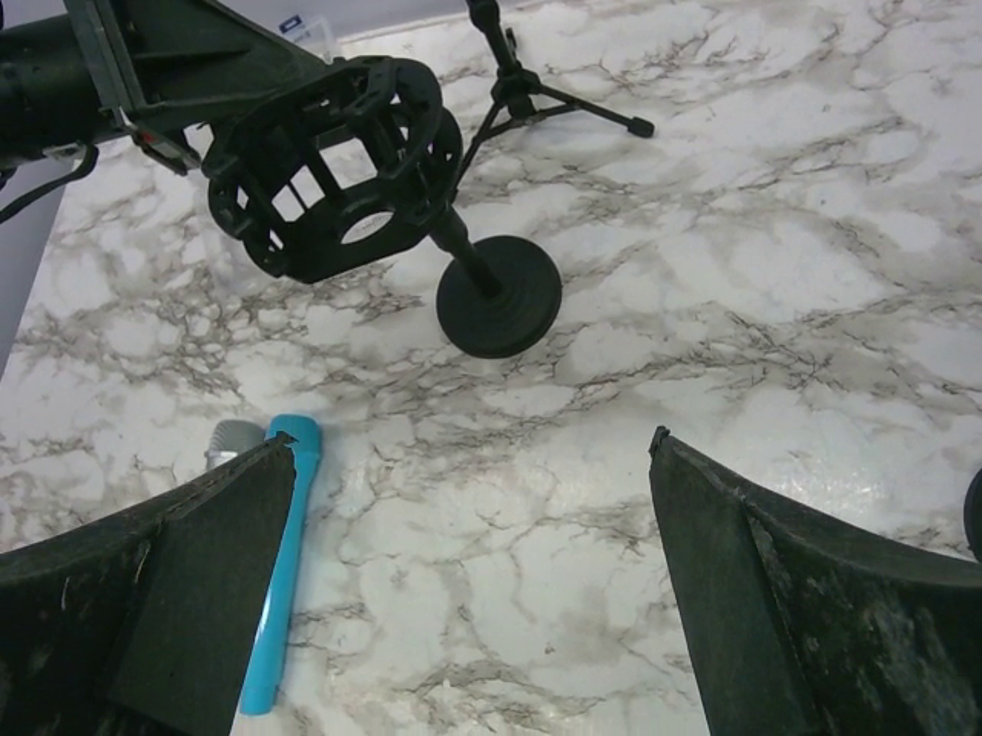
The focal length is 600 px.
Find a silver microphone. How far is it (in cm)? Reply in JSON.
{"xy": [233, 437], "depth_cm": 51.9}
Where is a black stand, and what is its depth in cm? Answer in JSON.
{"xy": [516, 85], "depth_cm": 50.2}
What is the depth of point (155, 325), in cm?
65.1
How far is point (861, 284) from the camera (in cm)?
43.0
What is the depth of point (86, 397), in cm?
65.3
